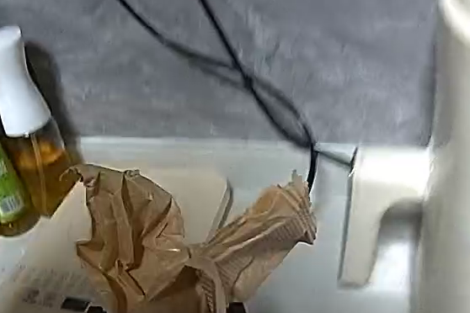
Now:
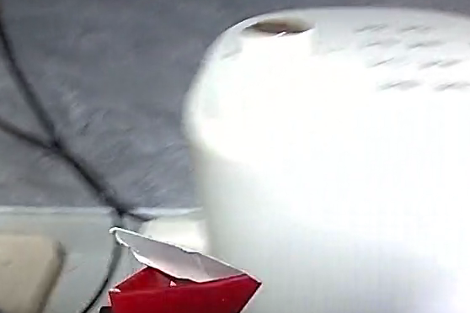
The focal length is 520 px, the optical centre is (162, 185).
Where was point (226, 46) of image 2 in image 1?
out of view
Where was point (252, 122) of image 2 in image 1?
out of view
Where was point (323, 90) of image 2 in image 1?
out of view
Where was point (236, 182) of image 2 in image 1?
out of view
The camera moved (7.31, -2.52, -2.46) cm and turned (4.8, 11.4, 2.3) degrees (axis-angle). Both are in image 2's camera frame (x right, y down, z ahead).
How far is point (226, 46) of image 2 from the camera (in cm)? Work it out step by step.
Same point in image 1: out of view, so can't triangulate
Depth by eye ≈ 28.6 cm
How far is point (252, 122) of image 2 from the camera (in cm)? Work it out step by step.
Same point in image 1: out of view, so can't triangulate
Depth by eye ≈ 20.9 cm
